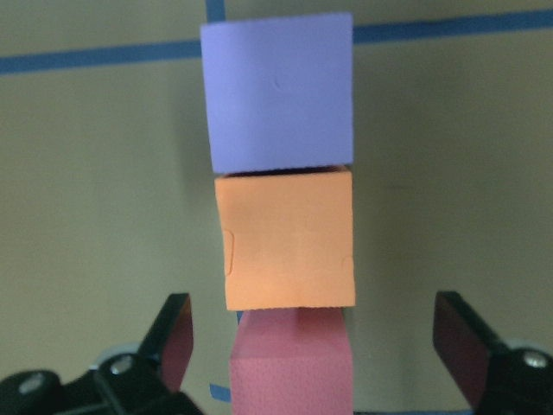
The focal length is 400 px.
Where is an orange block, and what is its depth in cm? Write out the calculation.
Pixel: (287, 224)
Edges: (283, 174), (288, 307)
Apparent size = sqrt((288 - 283)^2 + (307 - 174)^2) = 133 px
Real size: about 5.9 cm
Depth = focal length * real size / apparent size = 400 * 5.9 / 133 = 17.7 cm
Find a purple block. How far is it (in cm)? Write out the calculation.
Pixel: (277, 73)
Edges: (206, 99), (351, 88)
Apparent size = sqrt((351 - 206)^2 + (99 - 88)^2) = 145 px
Real size: about 6.1 cm
Depth = focal length * real size / apparent size = 400 * 6.1 / 145 = 16.8 cm
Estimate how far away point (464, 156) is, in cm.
23.9
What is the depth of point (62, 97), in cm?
24.5
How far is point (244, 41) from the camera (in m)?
0.164
